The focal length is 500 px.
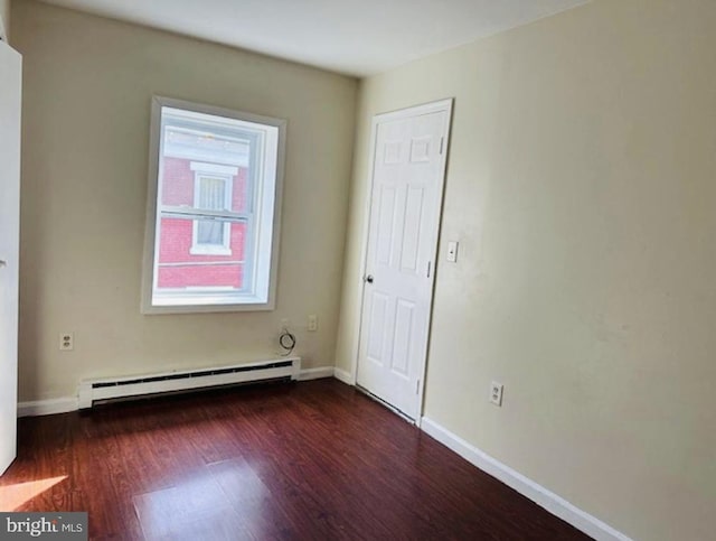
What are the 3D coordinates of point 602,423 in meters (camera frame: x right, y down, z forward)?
(1.07, 0.67, 2.18)

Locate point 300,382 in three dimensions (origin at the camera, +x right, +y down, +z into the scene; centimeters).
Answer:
(-45, 87, 386)

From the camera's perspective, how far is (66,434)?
274 centimetres

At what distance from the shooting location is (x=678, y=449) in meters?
1.93

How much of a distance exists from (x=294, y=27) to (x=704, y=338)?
2533 mm

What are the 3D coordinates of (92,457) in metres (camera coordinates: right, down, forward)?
(-1.34, 0.94, 2.52)

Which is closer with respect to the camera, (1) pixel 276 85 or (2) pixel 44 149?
(2) pixel 44 149

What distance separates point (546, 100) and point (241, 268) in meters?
2.39

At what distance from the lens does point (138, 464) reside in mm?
2486

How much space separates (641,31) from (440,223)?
1388mm

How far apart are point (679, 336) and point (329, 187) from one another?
2585mm

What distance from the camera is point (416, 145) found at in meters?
3.26

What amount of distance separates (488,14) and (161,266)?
2.55m

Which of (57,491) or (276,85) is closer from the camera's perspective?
(57,491)

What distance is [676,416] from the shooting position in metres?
1.94

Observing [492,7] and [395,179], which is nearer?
[492,7]

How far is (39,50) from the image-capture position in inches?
109

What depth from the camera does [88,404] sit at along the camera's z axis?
3047mm

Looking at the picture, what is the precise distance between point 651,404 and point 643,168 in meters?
0.96

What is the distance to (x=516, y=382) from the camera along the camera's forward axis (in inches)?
102

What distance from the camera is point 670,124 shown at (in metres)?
1.97

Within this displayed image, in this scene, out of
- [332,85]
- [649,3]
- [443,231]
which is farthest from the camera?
[332,85]

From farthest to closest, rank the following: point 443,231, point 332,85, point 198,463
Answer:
point 332,85, point 443,231, point 198,463
